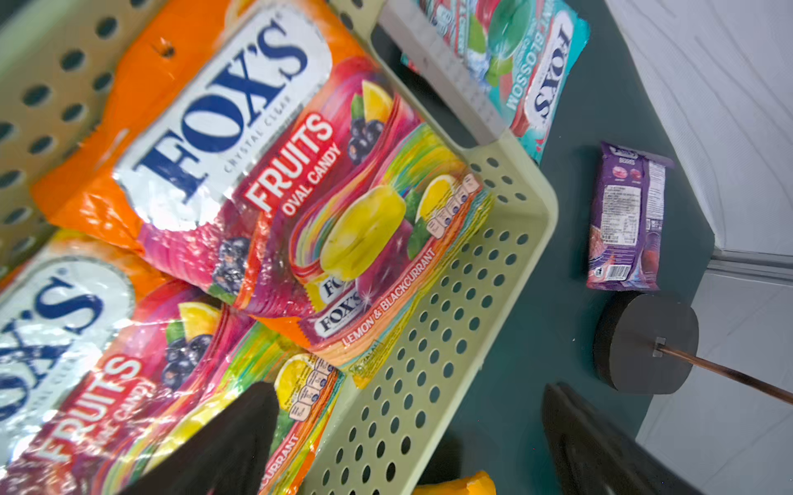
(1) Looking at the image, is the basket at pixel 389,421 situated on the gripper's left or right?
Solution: left
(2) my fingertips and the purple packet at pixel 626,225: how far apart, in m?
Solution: 0.346 meters
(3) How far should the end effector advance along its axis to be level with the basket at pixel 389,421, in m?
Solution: 0.052 meters
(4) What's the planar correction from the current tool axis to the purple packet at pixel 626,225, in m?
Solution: right: 0.253 meters; down: 0.039 meters
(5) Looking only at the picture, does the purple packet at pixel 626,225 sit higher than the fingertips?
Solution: yes
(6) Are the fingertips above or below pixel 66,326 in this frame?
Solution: below
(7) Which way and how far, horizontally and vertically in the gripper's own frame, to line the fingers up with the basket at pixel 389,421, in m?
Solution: left: 0.011 meters; down: 0.093 meters
